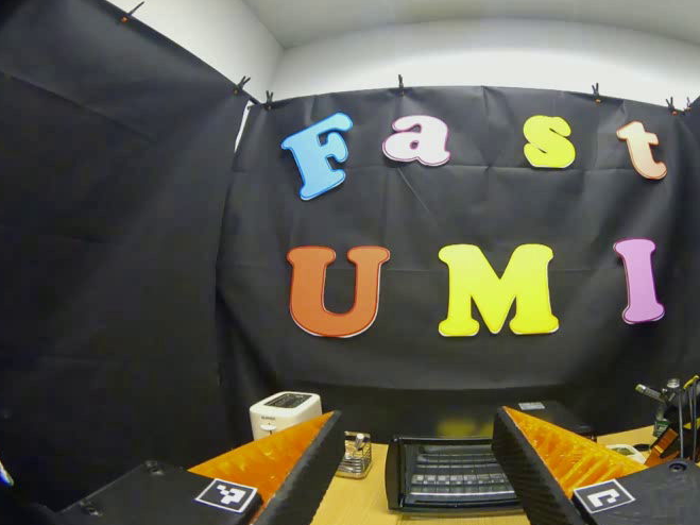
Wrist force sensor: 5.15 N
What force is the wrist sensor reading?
5.15 N
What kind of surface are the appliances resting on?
They are on a light wooden tabletop.
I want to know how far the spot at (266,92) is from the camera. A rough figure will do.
About 129 centimetres.
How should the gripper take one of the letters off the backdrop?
Grip it gently by an edge and ease it away slowly so that neither it nor the cloth tears.
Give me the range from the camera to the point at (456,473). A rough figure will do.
About 51 centimetres.
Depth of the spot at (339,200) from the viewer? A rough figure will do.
About 107 centimetres.
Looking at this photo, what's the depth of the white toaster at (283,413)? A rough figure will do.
About 63 centimetres.
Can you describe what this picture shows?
Two gripper fingers with orange inner sides reach over a wooden table holding a white appliance and a black one, with colourful letters spelling "Fast UMI" on a black cloth behind.
